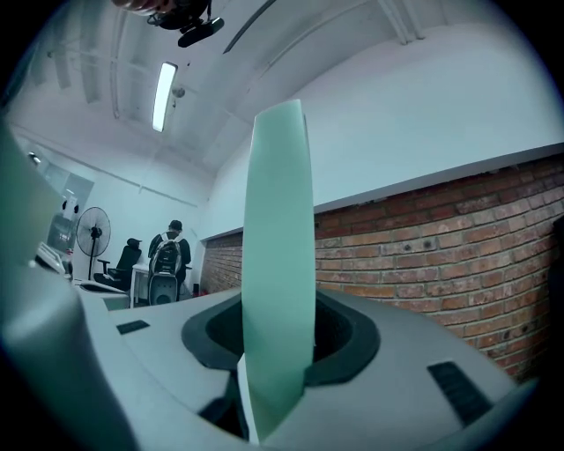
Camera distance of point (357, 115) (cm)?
59.7
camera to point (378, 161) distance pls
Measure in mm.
476
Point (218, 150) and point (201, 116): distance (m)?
0.756
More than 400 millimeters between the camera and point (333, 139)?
Yes.
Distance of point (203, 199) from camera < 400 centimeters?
Yes.
